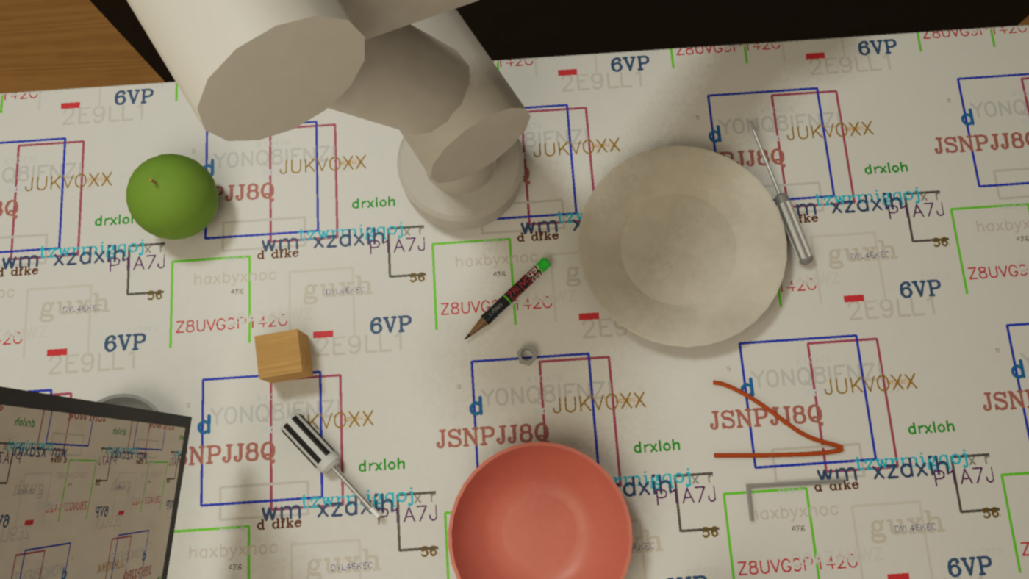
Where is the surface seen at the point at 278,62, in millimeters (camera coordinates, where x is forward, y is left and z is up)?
(381, 110, 106)

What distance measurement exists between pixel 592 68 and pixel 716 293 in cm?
25.3

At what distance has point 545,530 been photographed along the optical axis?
0.710 metres

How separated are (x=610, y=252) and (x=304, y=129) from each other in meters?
0.320

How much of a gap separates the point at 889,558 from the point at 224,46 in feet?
2.173

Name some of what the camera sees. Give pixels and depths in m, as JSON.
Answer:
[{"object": "hex key", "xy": [783, 485], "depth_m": 0.717}]

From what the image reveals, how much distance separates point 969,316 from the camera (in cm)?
75.1

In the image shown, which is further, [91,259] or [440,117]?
[91,259]

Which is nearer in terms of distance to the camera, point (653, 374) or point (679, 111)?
point (653, 374)

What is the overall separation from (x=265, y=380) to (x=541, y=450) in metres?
0.250

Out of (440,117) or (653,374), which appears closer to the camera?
(440,117)

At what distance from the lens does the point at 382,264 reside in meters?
0.768

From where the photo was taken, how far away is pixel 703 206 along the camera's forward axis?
0.772 m

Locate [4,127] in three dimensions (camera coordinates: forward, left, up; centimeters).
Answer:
(80.2, 50.0, 15.9)

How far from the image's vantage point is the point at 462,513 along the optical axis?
2.261ft

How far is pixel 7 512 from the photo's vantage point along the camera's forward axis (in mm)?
427

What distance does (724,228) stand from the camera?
0.767 m

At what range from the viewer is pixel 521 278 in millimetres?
755
